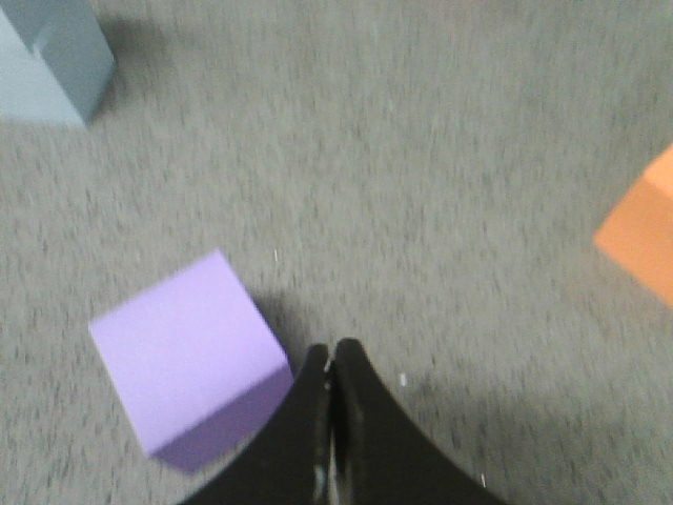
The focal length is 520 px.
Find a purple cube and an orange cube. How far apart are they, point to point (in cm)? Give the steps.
Purple cube: at (197, 365), depth ~ 20.5 cm
Orange cube: at (634, 236), depth ~ 27.0 cm
Gap across the image ~ 21.6 cm
Depth gap = 27.0 - 20.5 = 6.5 cm
Straight-line distance = sqrt(gap across the image**2 + depth gap**2) = sqrt(21.6**2 + 6.5**2) = 22.6 cm
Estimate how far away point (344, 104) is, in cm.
35.0
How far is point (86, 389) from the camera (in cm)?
25.9
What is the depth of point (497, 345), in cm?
26.7
